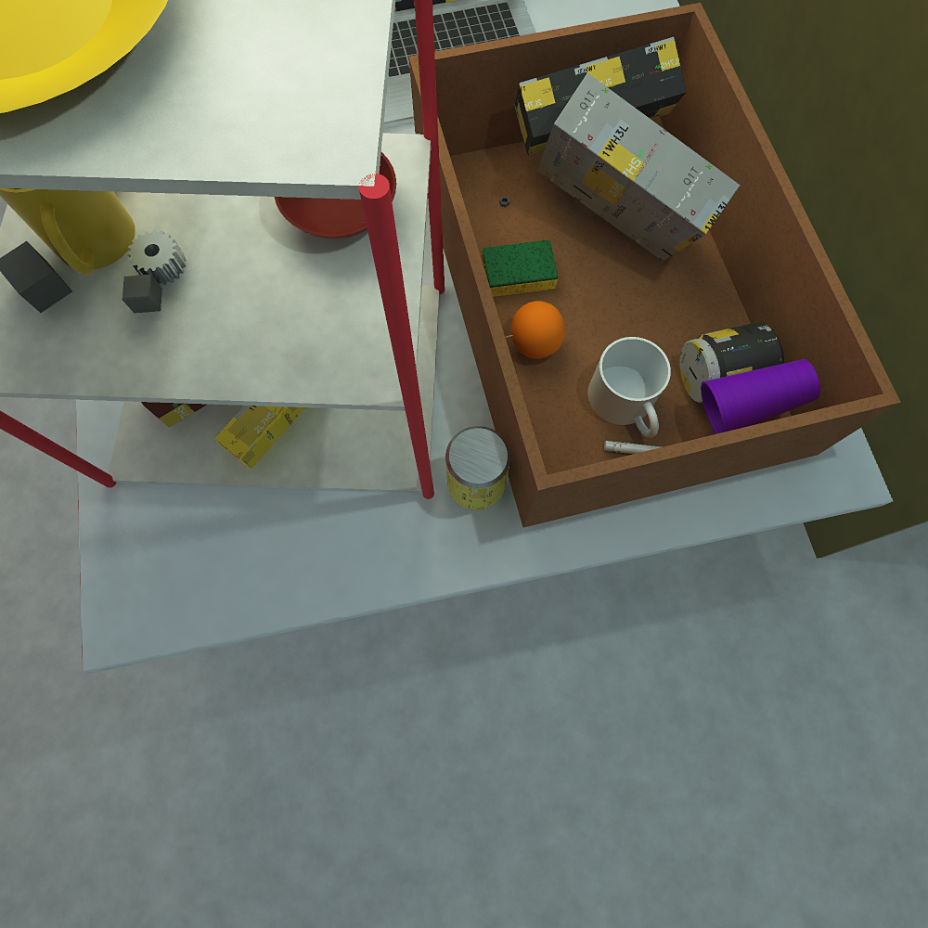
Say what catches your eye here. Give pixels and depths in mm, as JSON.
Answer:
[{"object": "box", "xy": [622, 73], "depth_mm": 836}, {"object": "block", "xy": [33, 277], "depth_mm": 575}]

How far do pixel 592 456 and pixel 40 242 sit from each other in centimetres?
64.6

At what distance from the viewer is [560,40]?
0.86 m

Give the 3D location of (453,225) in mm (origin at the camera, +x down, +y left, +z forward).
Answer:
(-293, 13, 805)

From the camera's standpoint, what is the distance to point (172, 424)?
33.43 inches

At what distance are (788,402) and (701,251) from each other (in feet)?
1.02

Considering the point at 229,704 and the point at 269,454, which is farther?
the point at 229,704

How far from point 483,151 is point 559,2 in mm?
346

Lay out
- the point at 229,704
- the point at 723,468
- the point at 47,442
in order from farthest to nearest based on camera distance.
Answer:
the point at 229,704 → the point at 723,468 → the point at 47,442

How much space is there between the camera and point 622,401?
0.80 meters

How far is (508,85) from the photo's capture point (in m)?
0.91

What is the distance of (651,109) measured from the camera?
0.87m

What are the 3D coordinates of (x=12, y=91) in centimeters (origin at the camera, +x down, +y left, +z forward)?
(-18.2, 22.0, 31.8)

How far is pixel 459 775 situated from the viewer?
51.48 inches

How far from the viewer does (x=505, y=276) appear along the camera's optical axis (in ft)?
2.95

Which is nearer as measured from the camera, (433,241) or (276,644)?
(433,241)

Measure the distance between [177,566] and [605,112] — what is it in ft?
2.43

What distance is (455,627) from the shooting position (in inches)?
55.04
